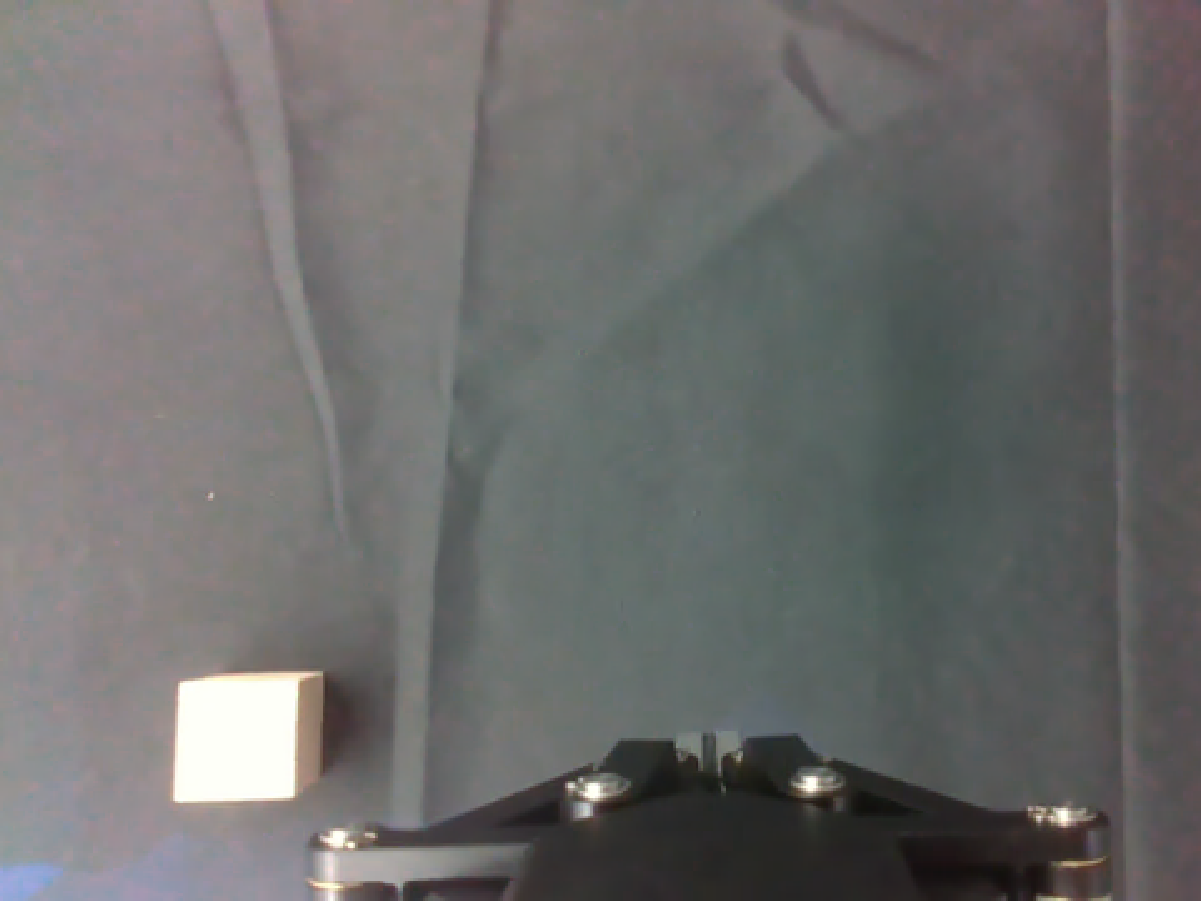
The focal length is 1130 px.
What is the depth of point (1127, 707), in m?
0.342
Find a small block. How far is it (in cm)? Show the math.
Location: (248, 752)
Endpoints: (247, 674), (247, 799)
Span in pixels = 799 - 674 = 125 px
True span ~ 3.1 cm
Distance = focal length * true span / span in pixels = 1130 * 3.1 / 125 = 28.0 cm
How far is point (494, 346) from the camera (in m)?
0.336
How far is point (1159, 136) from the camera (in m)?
0.367
